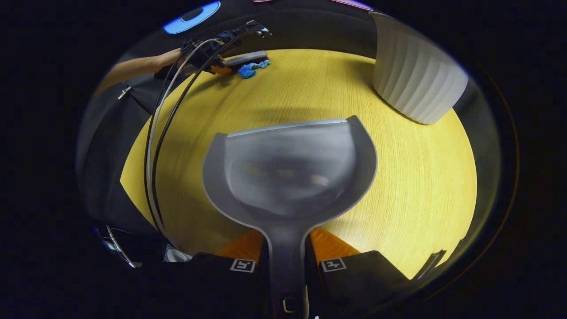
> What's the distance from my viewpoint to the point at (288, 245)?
99 mm
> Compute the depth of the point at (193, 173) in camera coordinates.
198 mm
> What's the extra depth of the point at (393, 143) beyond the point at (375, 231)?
41 mm
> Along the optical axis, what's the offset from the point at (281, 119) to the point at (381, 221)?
-83 mm
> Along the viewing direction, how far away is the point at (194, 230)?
159 mm
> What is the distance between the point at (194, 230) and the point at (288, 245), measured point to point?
156 mm
